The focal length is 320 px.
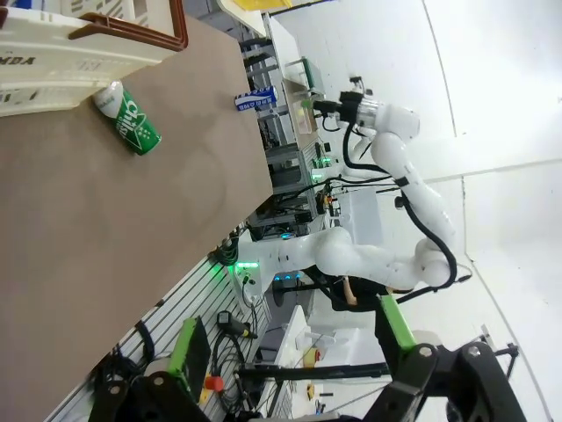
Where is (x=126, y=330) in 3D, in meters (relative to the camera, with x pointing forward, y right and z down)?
(0.460, -0.246, 0.183)

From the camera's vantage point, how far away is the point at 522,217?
3.393 meters

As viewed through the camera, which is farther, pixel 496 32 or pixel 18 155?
pixel 496 32

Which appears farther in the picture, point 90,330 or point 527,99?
point 527,99

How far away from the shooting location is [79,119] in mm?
414

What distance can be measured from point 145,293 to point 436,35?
392.2 centimetres

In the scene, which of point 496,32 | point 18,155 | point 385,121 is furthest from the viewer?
point 496,32

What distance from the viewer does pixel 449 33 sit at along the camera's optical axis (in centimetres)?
290.9

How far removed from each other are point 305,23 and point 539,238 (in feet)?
13.866

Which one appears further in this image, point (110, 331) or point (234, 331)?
point (234, 331)

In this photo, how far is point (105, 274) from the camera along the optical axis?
0.447 meters

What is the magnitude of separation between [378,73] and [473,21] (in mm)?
1459

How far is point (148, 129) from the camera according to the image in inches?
19.88

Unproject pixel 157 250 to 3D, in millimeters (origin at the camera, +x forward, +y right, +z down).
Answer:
(601, -236, 64)

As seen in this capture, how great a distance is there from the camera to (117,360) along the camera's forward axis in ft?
1.712

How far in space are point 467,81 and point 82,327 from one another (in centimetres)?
408.3

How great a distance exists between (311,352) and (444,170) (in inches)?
121.90

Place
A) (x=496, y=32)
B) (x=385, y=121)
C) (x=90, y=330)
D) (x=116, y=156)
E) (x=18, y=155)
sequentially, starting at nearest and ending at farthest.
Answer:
1. (x=18, y=155)
2. (x=90, y=330)
3. (x=116, y=156)
4. (x=385, y=121)
5. (x=496, y=32)

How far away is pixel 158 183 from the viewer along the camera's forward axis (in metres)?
0.636

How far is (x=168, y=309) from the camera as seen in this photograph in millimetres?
736

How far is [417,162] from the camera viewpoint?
11.667 ft

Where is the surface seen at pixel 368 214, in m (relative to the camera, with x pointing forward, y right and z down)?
(3.079, 0.913, -0.028)

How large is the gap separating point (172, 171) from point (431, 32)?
12.032ft
